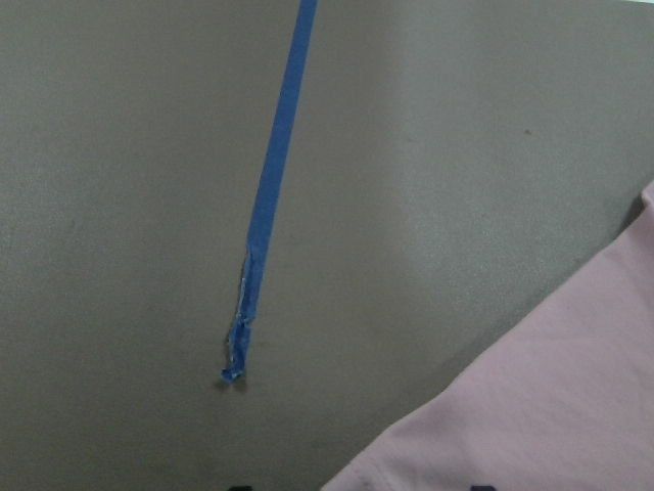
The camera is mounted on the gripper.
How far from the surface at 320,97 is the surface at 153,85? 8.6 cm
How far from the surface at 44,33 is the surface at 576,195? 29.1 cm
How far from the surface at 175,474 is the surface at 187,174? 12.5 cm
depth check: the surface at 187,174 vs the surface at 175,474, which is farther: The surface at 187,174
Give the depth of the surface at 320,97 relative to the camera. 24.4 cm
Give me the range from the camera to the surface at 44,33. 26.2 cm
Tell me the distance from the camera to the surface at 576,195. 21.9 cm
